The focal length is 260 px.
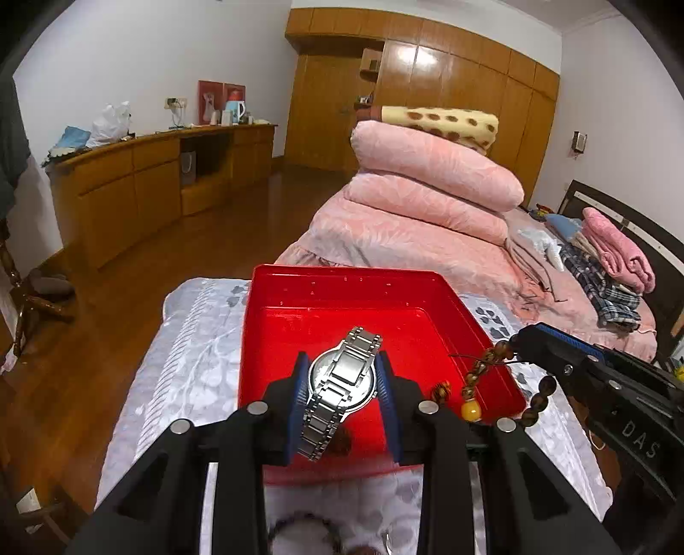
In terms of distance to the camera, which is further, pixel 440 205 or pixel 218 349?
pixel 440 205

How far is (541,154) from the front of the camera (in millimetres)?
2277

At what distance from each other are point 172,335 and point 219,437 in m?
0.257

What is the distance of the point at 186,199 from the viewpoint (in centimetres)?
146.2

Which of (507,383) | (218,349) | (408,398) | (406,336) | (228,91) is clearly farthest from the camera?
(228,91)

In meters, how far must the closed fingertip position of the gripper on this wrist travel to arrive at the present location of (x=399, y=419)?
0.059

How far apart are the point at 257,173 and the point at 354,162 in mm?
1587

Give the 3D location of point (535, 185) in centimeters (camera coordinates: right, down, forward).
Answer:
(249.8, -137.0, 251.8)

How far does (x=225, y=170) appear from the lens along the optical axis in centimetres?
184.7

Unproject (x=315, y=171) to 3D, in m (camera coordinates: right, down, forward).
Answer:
(-0.361, -1.609, 3.276)

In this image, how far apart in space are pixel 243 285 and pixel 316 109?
3705 mm

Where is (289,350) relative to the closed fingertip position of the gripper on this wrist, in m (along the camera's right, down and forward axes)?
(-0.060, 0.033, 0.160)

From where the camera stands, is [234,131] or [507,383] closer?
[507,383]

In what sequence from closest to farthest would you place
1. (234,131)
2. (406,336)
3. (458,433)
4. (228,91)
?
(458,433) → (406,336) → (234,131) → (228,91)

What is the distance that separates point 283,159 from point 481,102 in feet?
9.377

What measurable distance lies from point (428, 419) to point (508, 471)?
31mm

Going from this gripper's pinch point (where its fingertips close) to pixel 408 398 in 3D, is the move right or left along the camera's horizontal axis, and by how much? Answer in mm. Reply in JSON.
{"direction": "right", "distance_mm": 24}

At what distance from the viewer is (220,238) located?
4.660 ft

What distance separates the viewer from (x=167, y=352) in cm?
24.2

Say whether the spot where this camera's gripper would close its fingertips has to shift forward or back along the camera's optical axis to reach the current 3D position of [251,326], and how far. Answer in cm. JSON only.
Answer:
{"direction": "forward", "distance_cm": 11.4}

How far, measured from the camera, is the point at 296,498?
158 millimetres

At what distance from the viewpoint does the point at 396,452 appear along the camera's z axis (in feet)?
0.218

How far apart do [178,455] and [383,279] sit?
314 mm

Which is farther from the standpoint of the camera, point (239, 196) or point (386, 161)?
point (239, 196)

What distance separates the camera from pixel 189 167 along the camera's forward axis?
1417mm

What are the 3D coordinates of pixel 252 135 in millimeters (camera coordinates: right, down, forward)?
(-802, -1380, 1949)

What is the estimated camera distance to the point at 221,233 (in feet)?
4.843
